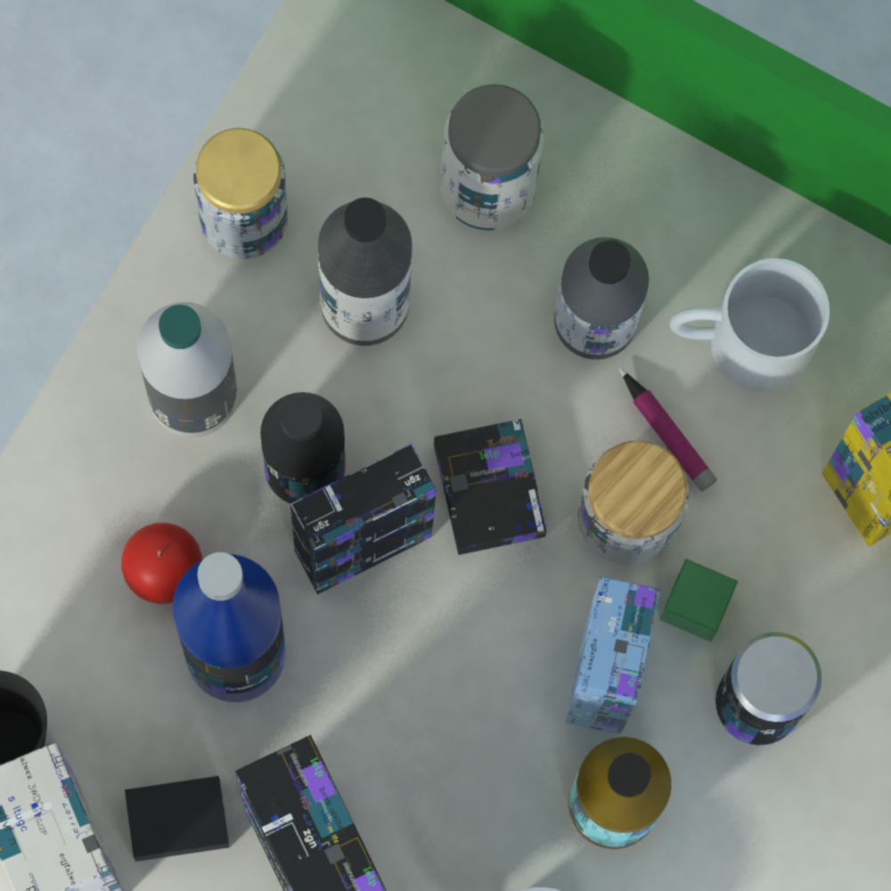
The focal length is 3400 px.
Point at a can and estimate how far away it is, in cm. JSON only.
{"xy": [768, 688], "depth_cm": 246.9}
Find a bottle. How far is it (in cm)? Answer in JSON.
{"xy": [230, 626], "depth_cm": 236.7}
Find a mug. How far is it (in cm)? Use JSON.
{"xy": [763, 324], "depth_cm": 265.6}
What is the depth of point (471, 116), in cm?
254.3
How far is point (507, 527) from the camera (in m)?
2.59
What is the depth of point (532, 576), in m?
2.61
